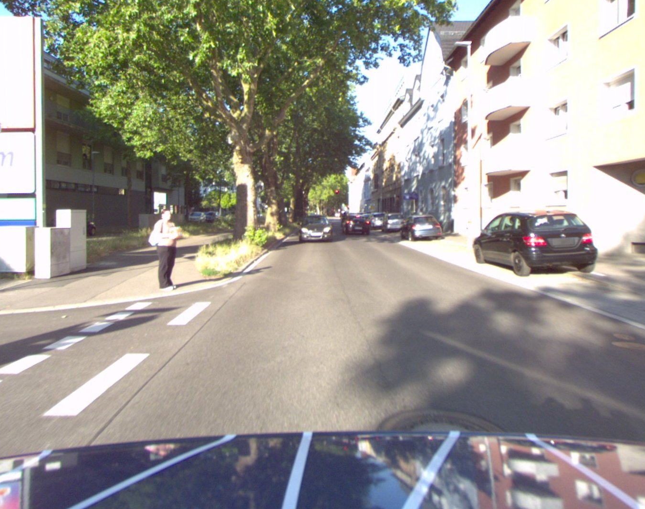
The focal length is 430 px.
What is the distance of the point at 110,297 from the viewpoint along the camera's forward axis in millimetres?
8613

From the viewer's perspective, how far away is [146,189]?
50349mm

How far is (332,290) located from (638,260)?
10678 millimetres

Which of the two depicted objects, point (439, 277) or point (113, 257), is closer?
point (439, 277)

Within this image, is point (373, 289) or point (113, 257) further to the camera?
point (113, 257)

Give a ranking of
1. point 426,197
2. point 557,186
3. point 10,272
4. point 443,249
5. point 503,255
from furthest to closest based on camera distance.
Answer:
point 426,197 > point 443,249 > point 557,186 > point 503,255 > point 10,272

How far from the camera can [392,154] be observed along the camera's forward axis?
56.5 m

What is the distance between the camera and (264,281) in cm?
1086

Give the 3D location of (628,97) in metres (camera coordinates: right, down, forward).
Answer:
(9.21, -4.78, 13.09)

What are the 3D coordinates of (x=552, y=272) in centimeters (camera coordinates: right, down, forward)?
(541, 38, 1057)

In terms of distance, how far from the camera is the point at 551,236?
10434 millimetres

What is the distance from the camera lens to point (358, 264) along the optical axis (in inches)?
547

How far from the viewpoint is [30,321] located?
6912 millimetres

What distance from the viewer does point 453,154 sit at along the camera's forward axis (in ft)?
97.2

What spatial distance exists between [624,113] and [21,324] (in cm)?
1637

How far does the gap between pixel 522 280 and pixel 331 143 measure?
111 ft

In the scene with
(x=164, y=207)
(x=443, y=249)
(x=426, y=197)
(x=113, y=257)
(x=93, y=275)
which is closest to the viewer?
(x=93, y=275)

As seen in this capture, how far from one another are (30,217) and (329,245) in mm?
13602

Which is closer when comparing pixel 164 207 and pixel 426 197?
pixel 426 197

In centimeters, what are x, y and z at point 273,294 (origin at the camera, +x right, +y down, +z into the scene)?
(-104, 79, 910)

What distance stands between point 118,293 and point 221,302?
7.72 feet

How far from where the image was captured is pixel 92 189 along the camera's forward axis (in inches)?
1513

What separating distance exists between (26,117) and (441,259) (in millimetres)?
13283
